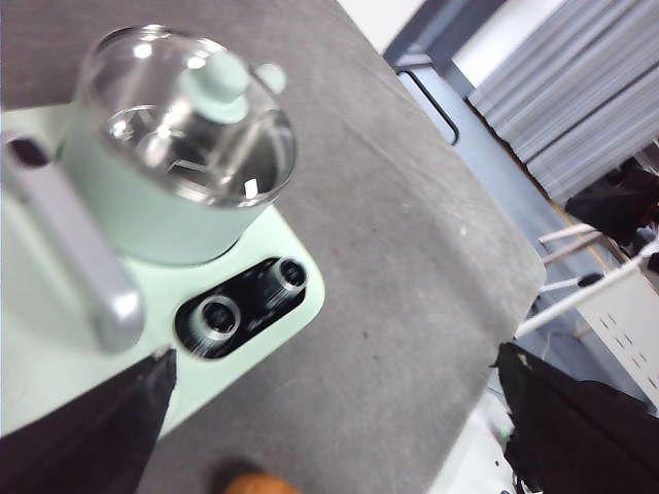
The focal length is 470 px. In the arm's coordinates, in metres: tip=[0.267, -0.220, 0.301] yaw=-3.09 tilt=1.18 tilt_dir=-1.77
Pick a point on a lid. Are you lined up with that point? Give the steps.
Lid: pixel (193, 117)
Where the gripper would land if lowered vertically: below the picture
Offset right in the picture ≈ -0.052 m
Offset up in the picture ≈ 0.224 m
Picture right, in the arm's axes = (cos(yaw), sin(yaw)) = (cos(-3.09), sin(-3.09)) = (-0.999, -0.052)
Picture up, in the arm's axes = (-sin(yaw), cos(yaw)) = (0.052, -0.999)
Move = offset right × picture right + offset up × picture up = -0.052 × (-0.999, -0.052) + 0.224 × (0.052, -0.999) = (0.064, -0.221) m
Target = tip + move = (0.267, -0.220) + (0.064, -0.221) = (0.331, -0.441) m
Distance to move = √(0.064² + (-0.221)²) = 0.230 m
Lined up (within 0.02 m)? 0.230 ≥ 0.02, so no
